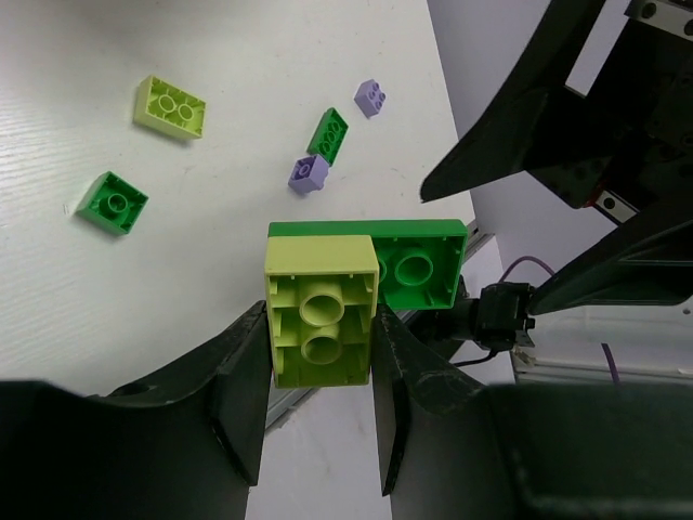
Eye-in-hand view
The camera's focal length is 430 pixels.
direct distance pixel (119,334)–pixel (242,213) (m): 0.15
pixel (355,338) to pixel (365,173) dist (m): 0.44
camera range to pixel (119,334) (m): 0.31
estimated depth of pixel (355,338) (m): 0.13
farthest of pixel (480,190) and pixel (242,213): pixel (480,190)
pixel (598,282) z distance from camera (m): 0.17
